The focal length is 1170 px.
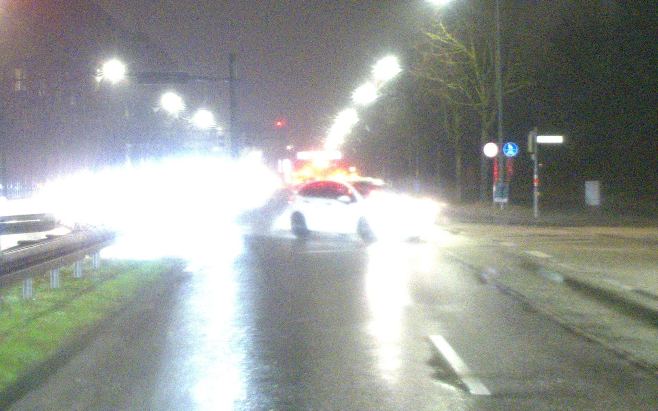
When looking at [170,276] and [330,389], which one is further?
[170,276]

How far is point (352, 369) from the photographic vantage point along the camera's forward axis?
9637mm

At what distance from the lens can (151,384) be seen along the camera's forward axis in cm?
891

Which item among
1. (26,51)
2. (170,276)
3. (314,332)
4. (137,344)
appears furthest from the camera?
(26,51)

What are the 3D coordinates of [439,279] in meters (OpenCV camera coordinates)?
(1.71, 1.18, 17.91)

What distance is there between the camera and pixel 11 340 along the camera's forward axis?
9.55 metres

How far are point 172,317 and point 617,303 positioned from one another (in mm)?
5352

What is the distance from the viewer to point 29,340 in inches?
384

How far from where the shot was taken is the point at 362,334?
38.4 ft

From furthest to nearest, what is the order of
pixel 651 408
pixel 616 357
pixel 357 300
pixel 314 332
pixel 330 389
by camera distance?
1. pixel 357 300
2. pixel 314 332
3. pixel 616 357
4. pixel 330 389
5. pixel 651 408

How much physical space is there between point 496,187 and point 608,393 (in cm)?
4481

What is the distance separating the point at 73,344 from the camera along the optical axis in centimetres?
1005

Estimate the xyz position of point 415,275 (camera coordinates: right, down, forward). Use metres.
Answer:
(1.38, 1.15, 18.31)

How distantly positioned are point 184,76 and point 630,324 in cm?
3485

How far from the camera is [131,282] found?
1475cm

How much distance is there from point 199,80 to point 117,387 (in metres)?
37.5

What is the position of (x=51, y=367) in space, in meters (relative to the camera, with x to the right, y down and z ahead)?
(-2.10, 1.26, 8.96)

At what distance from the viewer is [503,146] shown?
52.8 m

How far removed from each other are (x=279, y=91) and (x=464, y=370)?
33039 millimetres

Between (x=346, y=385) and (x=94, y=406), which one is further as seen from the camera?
(x=346, y=385)

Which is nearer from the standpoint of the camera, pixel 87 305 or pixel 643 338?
pixel 643 338

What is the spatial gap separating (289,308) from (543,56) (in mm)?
41389

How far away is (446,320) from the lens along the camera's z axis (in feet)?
43.0
